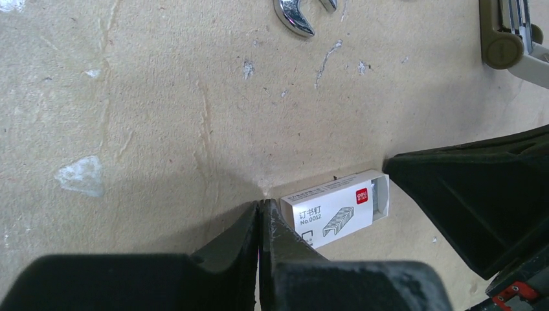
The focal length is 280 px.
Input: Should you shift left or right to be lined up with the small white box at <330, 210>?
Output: Right
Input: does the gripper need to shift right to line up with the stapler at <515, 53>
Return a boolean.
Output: True
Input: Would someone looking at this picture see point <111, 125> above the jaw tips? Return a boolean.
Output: True
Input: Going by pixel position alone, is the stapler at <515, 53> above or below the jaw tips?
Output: Above
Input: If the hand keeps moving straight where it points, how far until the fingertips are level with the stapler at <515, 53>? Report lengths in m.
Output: 0.103 m
